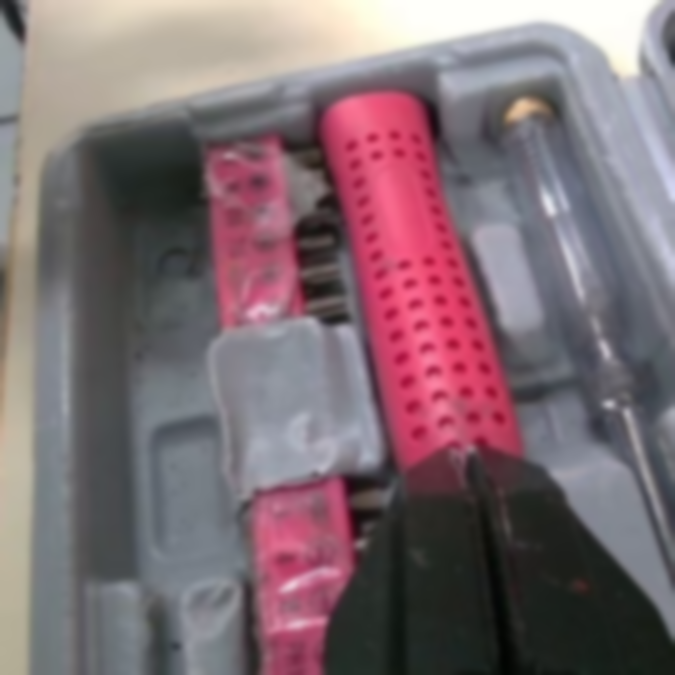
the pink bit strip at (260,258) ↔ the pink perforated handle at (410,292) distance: 3 centimetres
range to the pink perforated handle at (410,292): 12 centimetres
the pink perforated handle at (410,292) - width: 2 centimetres
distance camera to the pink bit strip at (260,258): 13 centimetres
